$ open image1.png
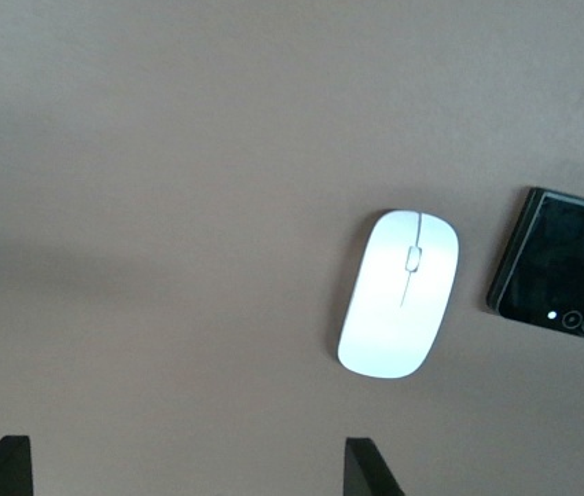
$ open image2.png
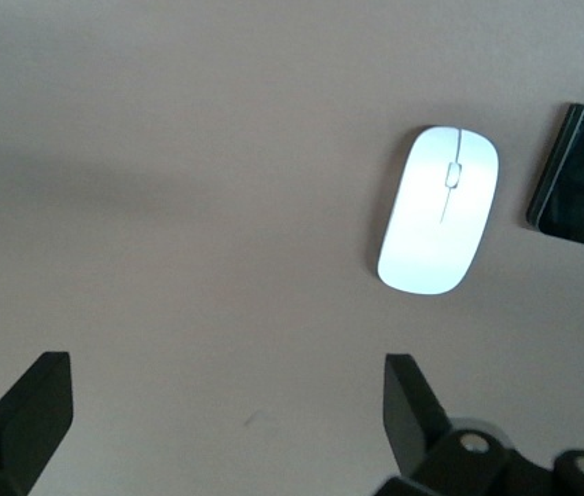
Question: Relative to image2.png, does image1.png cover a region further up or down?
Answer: up

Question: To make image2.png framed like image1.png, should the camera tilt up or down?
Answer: up

